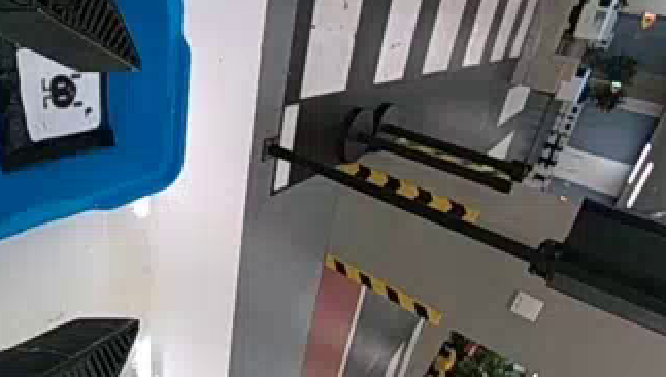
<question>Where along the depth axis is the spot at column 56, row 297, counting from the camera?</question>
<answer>Roughly 0.401 meters.</answer>
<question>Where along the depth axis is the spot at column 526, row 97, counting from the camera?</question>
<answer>Roughly 8.024 meters.</answer>
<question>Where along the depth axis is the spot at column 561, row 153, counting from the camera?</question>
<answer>Roughly 11.432 meters.</answer>
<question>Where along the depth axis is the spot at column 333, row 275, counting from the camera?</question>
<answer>Roughly 3.211 meters.</answer>
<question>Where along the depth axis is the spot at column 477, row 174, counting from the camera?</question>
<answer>Roughly 2.276 meters.</answer>
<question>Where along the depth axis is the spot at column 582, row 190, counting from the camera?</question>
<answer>Roughly 11.364 meters.</answer>
